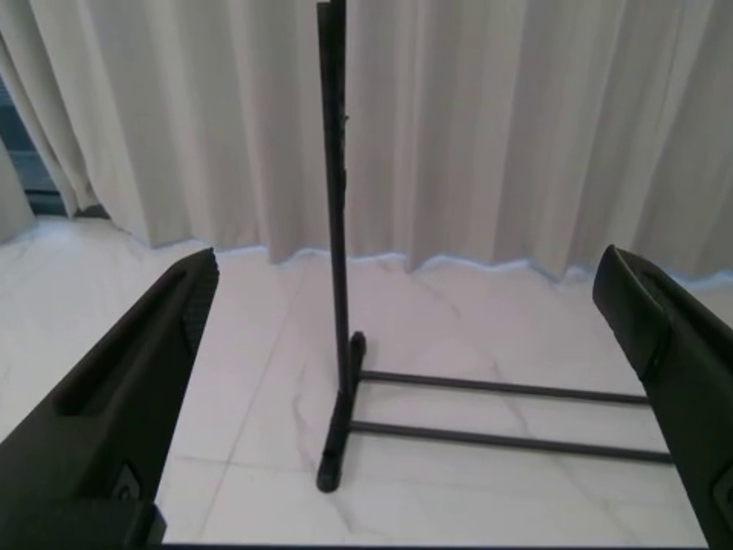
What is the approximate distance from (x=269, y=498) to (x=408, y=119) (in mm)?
936

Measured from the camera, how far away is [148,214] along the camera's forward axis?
1.50 m

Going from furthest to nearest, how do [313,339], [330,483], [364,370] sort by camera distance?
1. [313,339]
2. [364,370]
3. [330,483]

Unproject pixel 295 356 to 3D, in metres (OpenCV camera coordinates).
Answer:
(-0.165, 0.193, 1.164)

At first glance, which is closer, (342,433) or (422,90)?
(342,433)

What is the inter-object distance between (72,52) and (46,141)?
1.021ft

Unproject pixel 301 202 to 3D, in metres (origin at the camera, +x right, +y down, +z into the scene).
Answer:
(-0.191, -0.215, 1.477)

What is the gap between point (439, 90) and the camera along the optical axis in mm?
1250

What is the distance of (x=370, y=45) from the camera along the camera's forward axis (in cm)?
121.3

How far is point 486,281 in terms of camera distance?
142.1 cm

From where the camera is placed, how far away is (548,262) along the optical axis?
56.26 inches

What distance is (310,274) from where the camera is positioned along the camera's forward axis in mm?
1452

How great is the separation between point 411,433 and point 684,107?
1.01m

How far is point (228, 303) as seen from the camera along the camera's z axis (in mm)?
1321

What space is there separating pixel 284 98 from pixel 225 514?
998mm

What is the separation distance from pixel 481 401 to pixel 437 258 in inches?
21.47

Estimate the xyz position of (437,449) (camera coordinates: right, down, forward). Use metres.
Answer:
(0.138, 0.339, 0.952)

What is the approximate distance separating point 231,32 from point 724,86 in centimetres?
120.9

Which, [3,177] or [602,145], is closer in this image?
[602,145]

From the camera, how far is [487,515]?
2.762 ft

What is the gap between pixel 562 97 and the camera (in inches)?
48.32

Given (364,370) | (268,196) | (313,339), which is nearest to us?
(364,370)

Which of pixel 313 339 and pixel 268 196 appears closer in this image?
pixel 313 339
